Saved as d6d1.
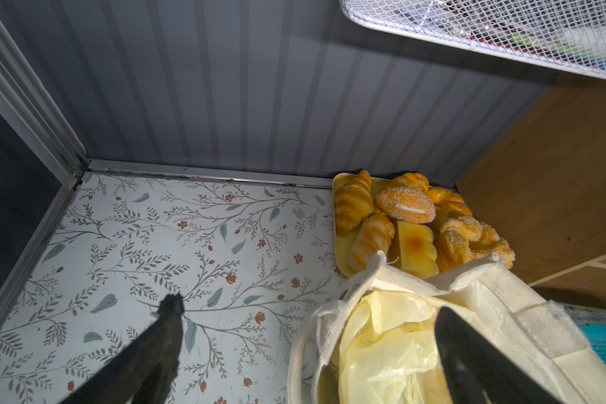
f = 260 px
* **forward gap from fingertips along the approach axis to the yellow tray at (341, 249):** 307 mm
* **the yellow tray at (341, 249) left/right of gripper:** right
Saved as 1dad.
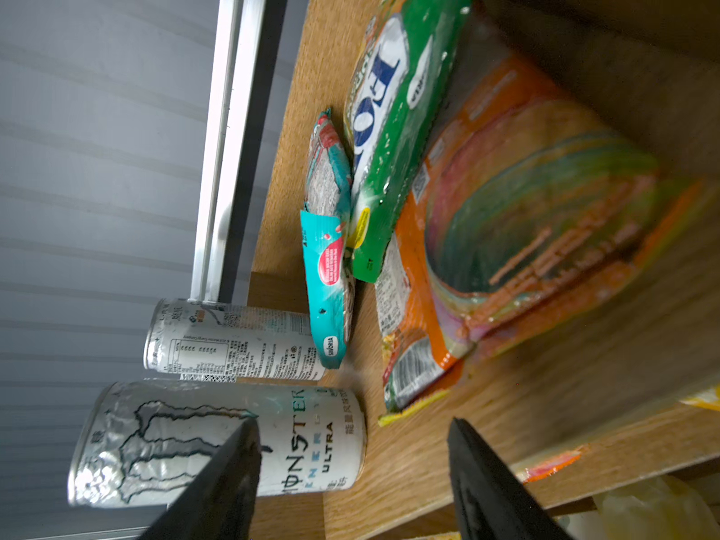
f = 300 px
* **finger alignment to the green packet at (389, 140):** right 16 mm and up 73 mm
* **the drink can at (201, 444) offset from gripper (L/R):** left 77 mm
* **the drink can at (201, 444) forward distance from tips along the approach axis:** 38 mm
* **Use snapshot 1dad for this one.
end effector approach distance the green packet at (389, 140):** 77 mm
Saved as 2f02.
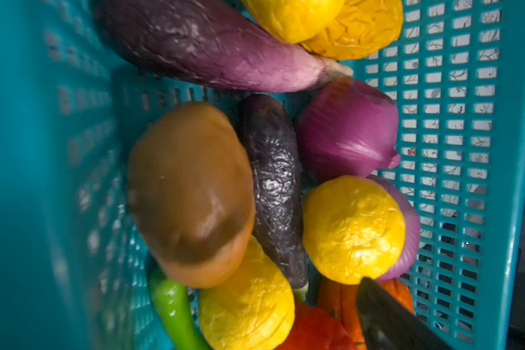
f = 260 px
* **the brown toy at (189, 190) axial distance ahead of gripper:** 19 mm
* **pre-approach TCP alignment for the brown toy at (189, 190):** left 13 mm and up 30 mm
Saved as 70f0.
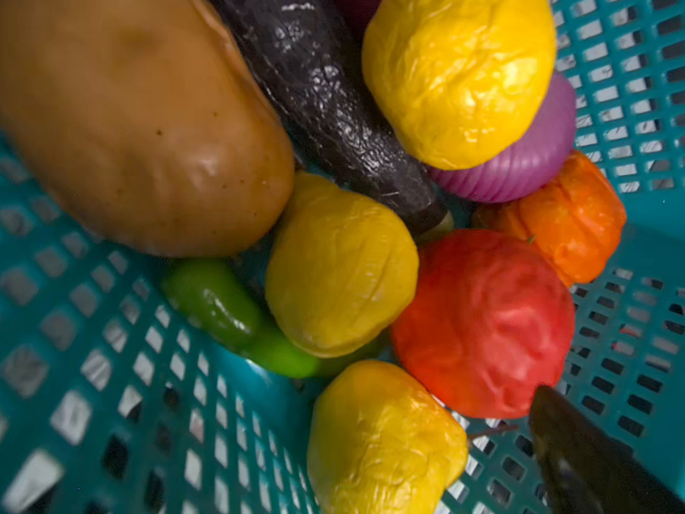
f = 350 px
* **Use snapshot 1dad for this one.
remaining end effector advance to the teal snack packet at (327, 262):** 83 mm
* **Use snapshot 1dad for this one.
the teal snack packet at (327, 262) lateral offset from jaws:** left 13 mm
